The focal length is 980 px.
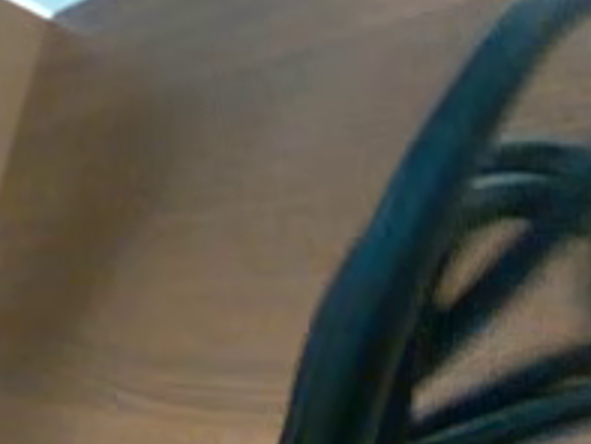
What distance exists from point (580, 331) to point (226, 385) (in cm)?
27.2

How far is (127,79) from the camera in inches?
36.19

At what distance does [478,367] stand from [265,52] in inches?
13.68

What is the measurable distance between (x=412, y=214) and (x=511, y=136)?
48.2 centimetres

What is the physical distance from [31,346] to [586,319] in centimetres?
56.6

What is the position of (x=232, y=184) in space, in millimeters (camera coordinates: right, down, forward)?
(-48, -29, 738)

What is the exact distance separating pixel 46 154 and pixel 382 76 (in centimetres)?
47.2

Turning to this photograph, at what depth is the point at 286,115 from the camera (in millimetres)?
718

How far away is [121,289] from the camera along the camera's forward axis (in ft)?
2.652

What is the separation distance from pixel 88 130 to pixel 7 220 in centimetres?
15.1

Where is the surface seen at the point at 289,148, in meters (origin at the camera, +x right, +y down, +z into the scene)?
(-0.004, -0.053, 0.701)

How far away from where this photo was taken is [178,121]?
2.719 feet

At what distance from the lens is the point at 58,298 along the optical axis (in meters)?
0.881

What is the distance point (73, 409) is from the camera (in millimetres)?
803

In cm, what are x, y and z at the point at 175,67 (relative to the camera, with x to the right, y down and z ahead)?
(-10.6, -13.7, 86.2)

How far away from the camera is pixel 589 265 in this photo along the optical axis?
48.4 centimetres

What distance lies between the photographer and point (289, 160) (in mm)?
697

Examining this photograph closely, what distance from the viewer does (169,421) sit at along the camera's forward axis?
0.701 m
